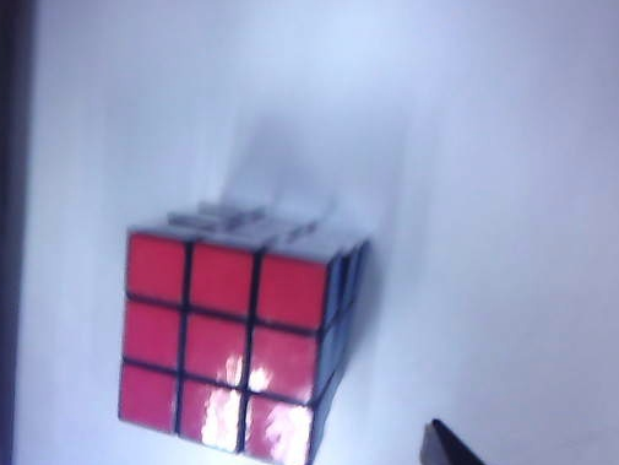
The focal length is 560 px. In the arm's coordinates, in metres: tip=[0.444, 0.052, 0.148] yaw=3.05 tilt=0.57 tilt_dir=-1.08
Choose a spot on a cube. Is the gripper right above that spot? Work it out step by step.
Cube: at (243, 293)
Where the gripper would land: (292, 346)
Gap right in the image ≈ -0.013 m
Gap up in the image ≈ 0.013 m
Image right, in the arm's axes = (cos(yaw), sin(yaw)) = (cos(3.05), sin(3.05)) = (-0.996, 0.091)
Image up, in the arm's axes = (-sin(yaw), cos(yaw)) = (-0.091, -0.996)
Move = gap right * image right + gap up * image up = -0.013 * (-0.996, 0.091) + 0.013 * (-0.091, -0.996) = (0.012, -0.014) m
New position = tip + move = (0.444, 0.052) + (0.012, -0.014) = (0.456, 0.038) m
Distance to move = sqrt(0.012^2 + (-0.014)^2) = 0.018 m
Lined up (within 0.02 m)? 0.018 < 0.02, so yes
